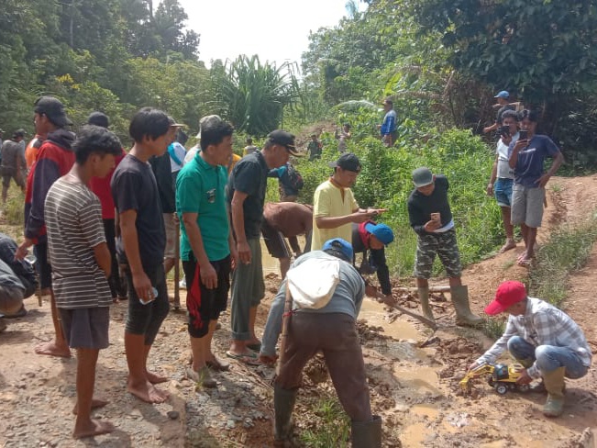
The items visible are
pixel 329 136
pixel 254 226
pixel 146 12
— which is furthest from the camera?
pixel 146 12

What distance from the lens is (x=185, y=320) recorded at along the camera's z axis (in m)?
5.17

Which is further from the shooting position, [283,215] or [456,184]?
[456,184]

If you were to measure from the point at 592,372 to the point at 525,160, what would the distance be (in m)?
2.71

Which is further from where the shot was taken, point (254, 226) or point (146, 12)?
point (146, 12)

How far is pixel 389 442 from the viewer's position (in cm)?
408

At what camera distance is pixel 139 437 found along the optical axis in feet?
10.6

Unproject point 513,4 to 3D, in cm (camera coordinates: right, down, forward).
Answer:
(388, -397, 1097)

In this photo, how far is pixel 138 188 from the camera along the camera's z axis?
3.25 meters

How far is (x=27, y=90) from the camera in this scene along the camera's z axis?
1724cm

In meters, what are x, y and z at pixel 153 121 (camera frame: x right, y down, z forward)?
(-0.81, -0.57, 3.34)

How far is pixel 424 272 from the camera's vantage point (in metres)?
6.02

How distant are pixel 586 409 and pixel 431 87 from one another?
34.8 ft

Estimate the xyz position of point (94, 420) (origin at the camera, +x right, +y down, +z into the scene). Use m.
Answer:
(-1.13, 1.09, 3.28)

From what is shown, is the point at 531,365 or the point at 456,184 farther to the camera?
the point at 456,184

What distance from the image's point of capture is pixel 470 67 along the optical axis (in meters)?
11.6

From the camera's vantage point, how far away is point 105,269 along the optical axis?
9.99ft

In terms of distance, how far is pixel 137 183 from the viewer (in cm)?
323

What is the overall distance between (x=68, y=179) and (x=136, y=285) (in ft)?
2.18

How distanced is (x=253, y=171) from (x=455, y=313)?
3294 millimetres

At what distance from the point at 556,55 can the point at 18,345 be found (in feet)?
33.3

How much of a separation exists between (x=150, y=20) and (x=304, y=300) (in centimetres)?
3390

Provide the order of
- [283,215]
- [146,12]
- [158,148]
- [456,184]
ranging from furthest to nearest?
[146,12], [456,184], [283,215], [158,148]
